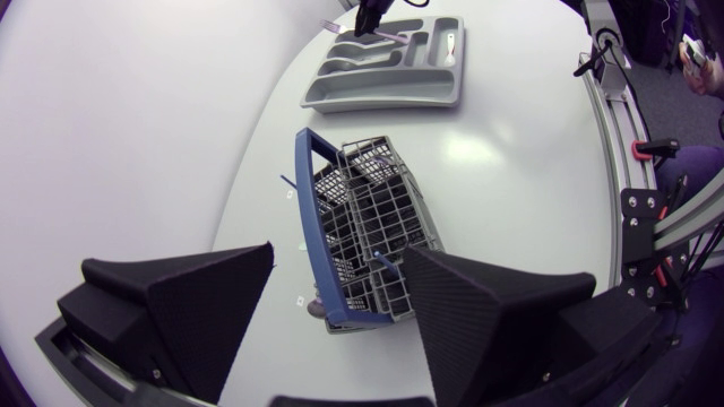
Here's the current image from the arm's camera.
Operator: Depth of the basket at pixel (x=373, y=221) from the viewer? No need to be exact.
Robot: 286 millimetres
Operator: Tell me the distance from the viewpoint to the spot at (x=509, y=140). No need to be exact.
Robot: 355 millimetres
Operator: I'm trying to tell which is farther from the camera, the spot at (x=408, y=131) or the spot at (x=449, y=211).
Robot: the spot at (x=408, y=131)
Operator: Compute the depth of the spot at (x=470, y=241) in camera coordinates. No need to be exact.
Robot: 335 millimetres
Operator: Estimate the camera's range to the spot at (x=543, y=40). No need to be exact.
Robot: 372 millimetres
